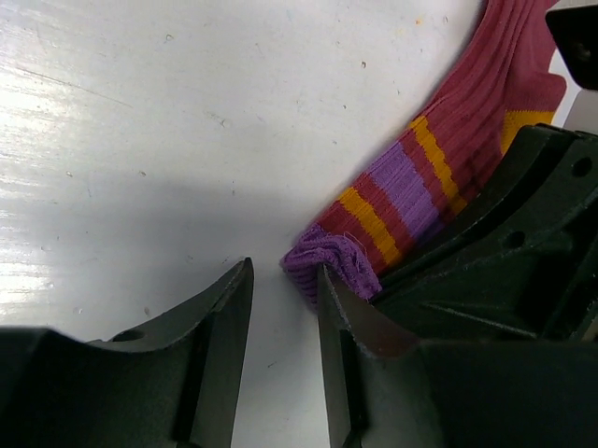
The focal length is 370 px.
The offset in depth of the spot at column 321, row 67 relative to the spot at column 233, row 334 is 54 millimeters.
The offset in depth of the striped sock at column 411, row 176 relative to the spot at column 590, row 300 is 48 millimeters.
The offset in depth of the spot at column 508, row 60 relative to the purple cuff at column 351, row 259 is 51 millimeters.
